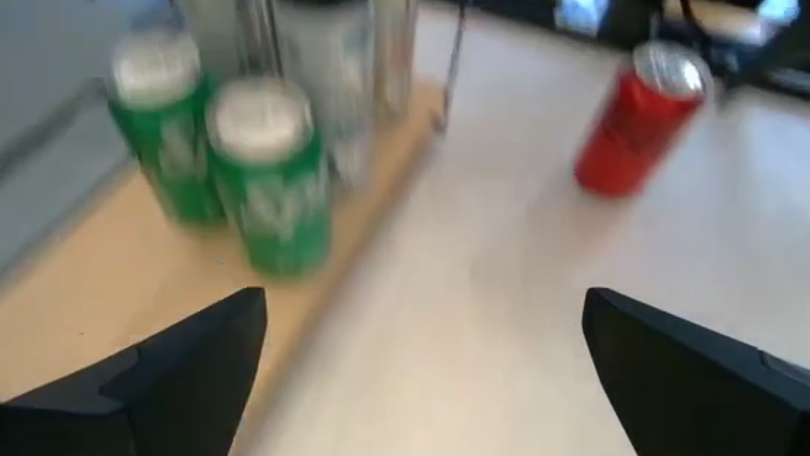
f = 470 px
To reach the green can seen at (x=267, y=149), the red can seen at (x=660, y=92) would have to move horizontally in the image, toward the left.
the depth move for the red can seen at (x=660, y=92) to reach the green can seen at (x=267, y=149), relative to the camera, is closer
